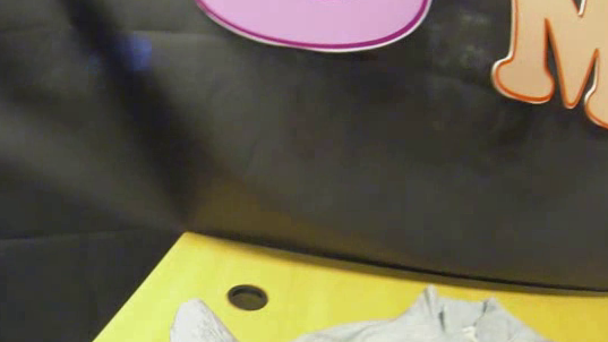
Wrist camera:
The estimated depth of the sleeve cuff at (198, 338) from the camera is 5.2 inches.
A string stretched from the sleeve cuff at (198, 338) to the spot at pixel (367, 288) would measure 15.8 inches.
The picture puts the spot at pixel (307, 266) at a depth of 20.5 inches.
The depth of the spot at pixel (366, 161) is 18.4 inches.
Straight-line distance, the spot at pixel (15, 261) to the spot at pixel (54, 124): 10.4 inches.
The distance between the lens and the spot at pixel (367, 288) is 19.5 inches.
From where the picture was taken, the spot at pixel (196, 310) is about 5.8 inches away.
